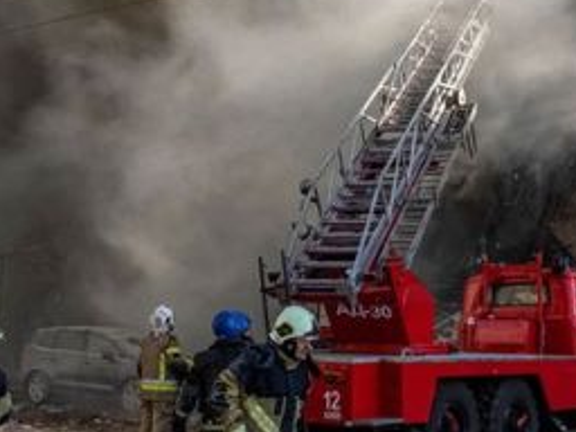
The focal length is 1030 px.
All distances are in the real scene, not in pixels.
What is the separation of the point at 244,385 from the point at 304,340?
40 cm

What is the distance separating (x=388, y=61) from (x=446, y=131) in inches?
93.9

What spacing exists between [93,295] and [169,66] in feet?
19.9

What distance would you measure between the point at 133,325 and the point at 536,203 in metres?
7.28

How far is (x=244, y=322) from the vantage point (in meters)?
6.46

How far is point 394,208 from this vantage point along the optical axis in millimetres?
8797

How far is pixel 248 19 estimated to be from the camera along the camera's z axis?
12.2 m

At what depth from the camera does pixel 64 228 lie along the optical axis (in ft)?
59.3

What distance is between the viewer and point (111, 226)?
16.1 m

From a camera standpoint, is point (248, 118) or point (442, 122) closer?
point (442, 122)

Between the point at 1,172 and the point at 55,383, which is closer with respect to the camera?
the point at 55,383

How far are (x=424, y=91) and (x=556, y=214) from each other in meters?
8.69

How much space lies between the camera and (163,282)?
1608 cm

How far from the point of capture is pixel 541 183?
17.8 meters

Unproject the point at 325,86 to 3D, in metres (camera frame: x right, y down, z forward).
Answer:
(0.45, -1.58, 12.58)

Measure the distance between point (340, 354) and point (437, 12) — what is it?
506 centimetres

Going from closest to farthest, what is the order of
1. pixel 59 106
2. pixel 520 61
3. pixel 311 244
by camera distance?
pixel 311 244, pixel 520 61, pixel 59 106

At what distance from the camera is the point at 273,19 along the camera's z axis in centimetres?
1212

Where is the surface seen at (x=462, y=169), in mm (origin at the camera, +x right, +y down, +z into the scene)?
(2286, -607, 13584)

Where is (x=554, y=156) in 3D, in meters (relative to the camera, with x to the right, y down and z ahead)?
(3.96, -0.89, 15.40)

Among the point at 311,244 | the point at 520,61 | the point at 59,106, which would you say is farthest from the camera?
the point at 59,106

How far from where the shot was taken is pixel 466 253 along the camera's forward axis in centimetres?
1816

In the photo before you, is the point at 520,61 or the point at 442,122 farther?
the point at 520,61
